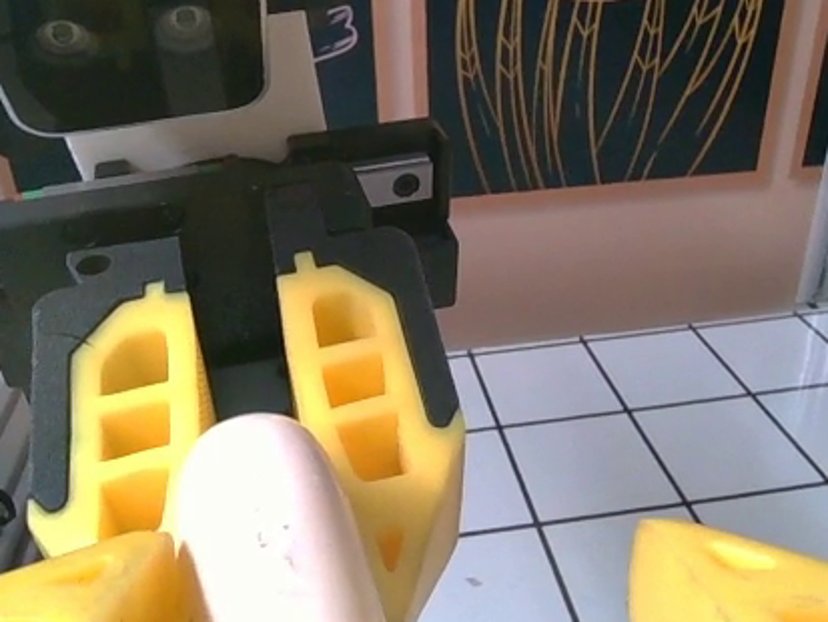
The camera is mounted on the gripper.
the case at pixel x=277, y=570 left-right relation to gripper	Left
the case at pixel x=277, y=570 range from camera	0.09 m
